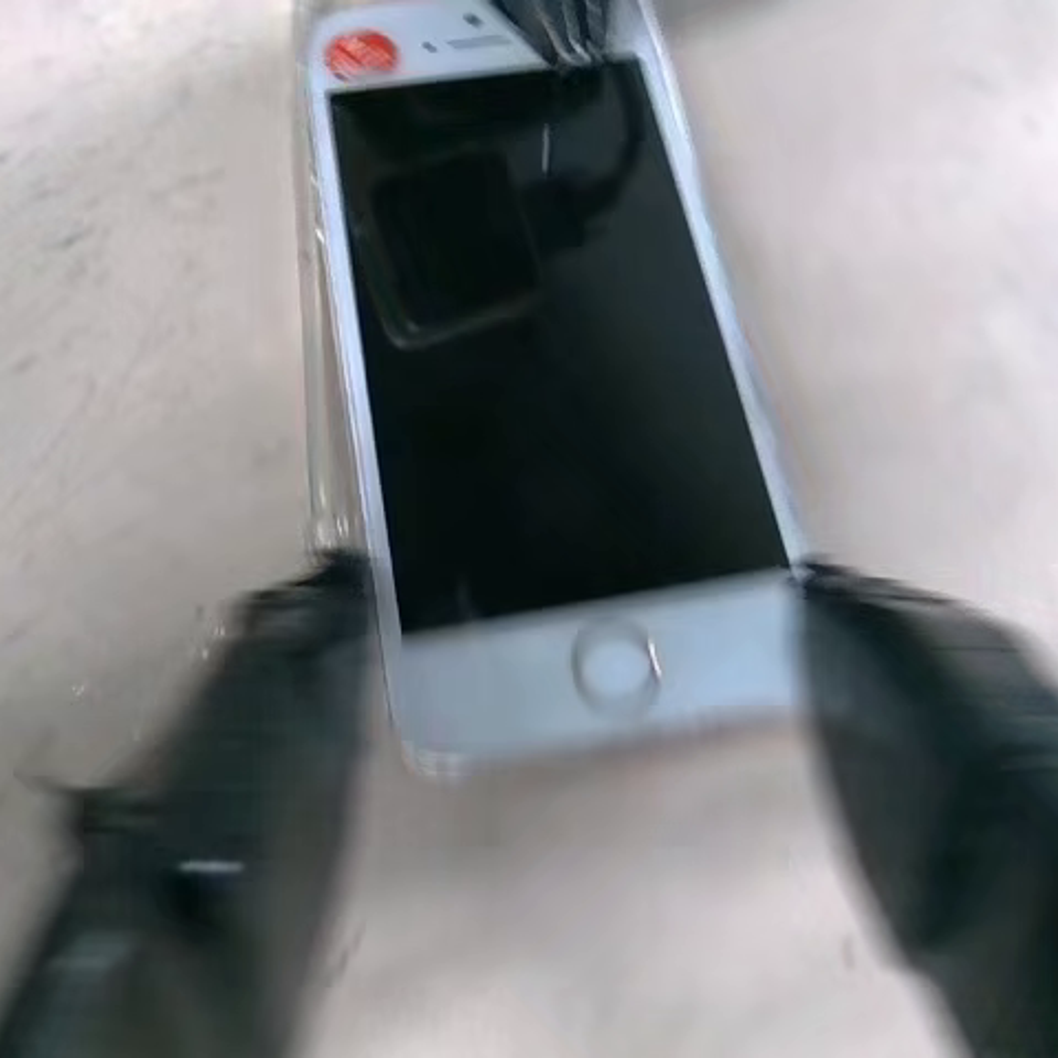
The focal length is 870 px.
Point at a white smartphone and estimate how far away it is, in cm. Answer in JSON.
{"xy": [666, 600], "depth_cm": 11.4}
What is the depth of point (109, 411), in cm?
13.3
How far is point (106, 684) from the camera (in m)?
0.122
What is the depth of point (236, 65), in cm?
14.8
